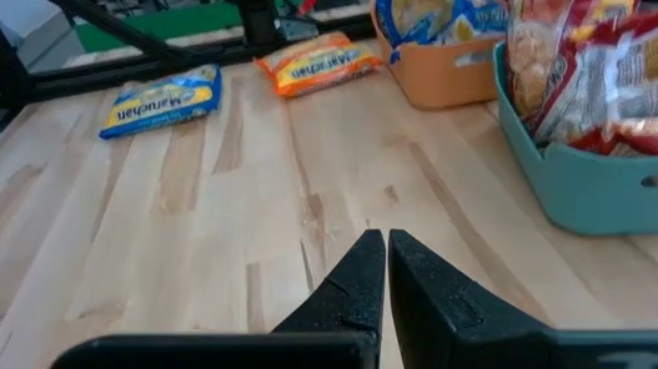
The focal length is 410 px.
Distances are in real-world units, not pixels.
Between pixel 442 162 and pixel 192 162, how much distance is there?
25.3 centimetres

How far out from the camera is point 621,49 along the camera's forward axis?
0.277 metres

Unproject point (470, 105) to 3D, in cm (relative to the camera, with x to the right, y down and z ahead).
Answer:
(15.6, -8.8, 44.0)

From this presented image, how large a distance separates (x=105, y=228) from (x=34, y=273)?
5.9cm

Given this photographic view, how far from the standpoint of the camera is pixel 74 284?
32.0 centimetres

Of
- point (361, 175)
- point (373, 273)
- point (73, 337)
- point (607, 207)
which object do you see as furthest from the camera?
point (361, 175)

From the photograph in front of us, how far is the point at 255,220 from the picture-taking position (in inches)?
13.70

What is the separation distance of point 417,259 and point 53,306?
322mm

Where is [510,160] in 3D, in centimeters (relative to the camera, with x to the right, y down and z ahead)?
(16.5, -2.2, 36.1)

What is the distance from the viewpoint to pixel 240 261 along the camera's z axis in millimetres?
315

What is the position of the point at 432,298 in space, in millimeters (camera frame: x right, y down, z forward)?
(18, 19, 68)

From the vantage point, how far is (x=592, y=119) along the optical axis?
11.31 inches

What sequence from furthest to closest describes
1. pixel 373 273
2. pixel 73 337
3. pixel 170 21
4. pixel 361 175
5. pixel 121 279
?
pixel 170 21
pixel 361 175
pixel 121 279
pixel 73 337
pixel 373 273

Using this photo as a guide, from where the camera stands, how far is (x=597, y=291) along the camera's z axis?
0.248 m

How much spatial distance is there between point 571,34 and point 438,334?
0.923 ft

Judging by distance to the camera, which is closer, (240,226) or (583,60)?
(583,60)

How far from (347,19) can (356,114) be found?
27.5 centimetres

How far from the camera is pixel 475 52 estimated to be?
1.285 ft

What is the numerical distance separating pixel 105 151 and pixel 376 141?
1.011 ft

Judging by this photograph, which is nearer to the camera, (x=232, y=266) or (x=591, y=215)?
(x=591, y=215)

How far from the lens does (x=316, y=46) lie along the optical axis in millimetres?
546

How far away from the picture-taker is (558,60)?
0.269 metres

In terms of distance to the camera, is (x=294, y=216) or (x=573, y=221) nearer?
(x=573, y=221)
